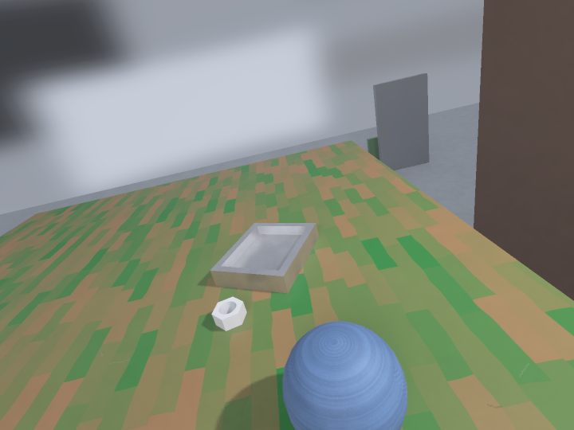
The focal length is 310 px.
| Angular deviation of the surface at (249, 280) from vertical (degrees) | 0 |
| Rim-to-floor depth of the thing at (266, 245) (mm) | 12 |
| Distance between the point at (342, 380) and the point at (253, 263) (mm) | 215 |
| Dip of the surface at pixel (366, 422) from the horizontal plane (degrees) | 64 |
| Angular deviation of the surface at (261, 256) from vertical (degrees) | 90 |
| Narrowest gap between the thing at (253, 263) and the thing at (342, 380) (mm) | 99 |
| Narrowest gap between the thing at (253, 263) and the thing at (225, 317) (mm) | 27 |
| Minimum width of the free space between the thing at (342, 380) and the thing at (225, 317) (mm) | 92 |
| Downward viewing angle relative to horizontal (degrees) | 25 |
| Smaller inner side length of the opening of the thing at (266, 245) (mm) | 70 |
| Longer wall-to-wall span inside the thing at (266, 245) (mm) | 87 |
